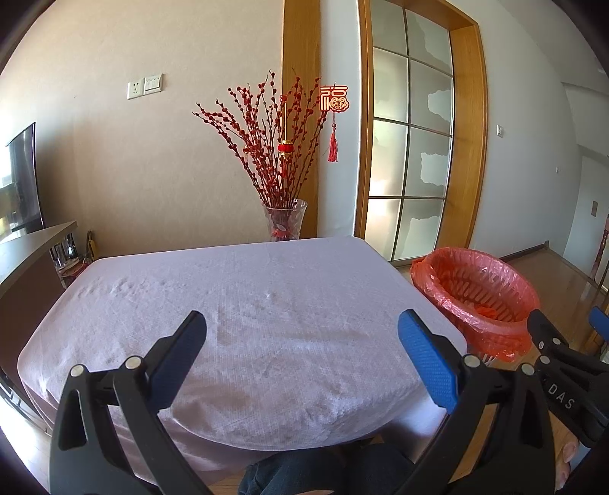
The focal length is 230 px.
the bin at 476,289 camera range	47.1 cm
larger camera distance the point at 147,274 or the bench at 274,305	the point at 147,274
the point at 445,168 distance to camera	147.5 cm
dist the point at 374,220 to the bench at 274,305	132.9 cm
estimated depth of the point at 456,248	47.1 cm
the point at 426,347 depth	8.1 cm
